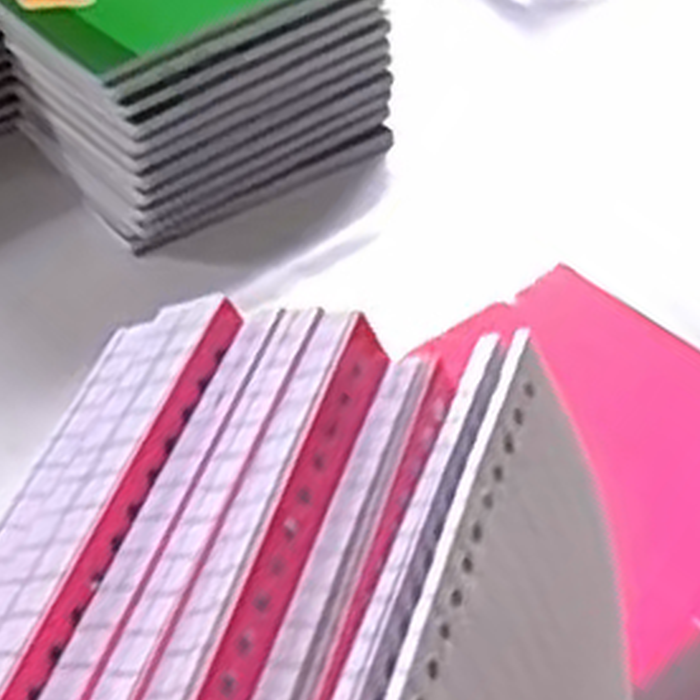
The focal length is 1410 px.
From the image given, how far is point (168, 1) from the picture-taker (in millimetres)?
919

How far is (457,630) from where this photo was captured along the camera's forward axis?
0.20m

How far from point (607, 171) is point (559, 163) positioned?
3.3 centimetres

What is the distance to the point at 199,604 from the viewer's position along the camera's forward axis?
19.4 centimetres

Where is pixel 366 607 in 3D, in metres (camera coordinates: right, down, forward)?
(0.002, 0.036, 0.202)

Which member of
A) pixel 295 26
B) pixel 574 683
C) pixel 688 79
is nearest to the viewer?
pixel 574 683

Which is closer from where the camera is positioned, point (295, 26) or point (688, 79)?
point (295, 26)

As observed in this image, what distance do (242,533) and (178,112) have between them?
2.090 feet

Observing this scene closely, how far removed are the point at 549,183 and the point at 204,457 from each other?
73.6 centimetres

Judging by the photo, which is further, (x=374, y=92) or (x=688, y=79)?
(x=688, y=79)

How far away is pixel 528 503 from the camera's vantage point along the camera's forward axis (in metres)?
0.23

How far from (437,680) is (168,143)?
649 mm

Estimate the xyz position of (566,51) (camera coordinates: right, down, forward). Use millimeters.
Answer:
(159, -218, 1027)

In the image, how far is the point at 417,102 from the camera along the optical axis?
95.8cm

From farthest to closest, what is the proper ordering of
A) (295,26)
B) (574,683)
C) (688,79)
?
(688,79) → (295,26) → (574,683)

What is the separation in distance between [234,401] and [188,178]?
0.63m

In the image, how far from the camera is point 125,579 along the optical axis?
20.0 centimetres

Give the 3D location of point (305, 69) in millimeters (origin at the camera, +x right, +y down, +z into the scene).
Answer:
(-27, -174, 862)

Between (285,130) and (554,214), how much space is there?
0.18m

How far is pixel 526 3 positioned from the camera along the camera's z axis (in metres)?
1.06

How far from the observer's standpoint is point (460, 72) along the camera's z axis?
1.00 meters

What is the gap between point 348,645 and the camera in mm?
197

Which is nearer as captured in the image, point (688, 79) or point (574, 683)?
point (574, 683)
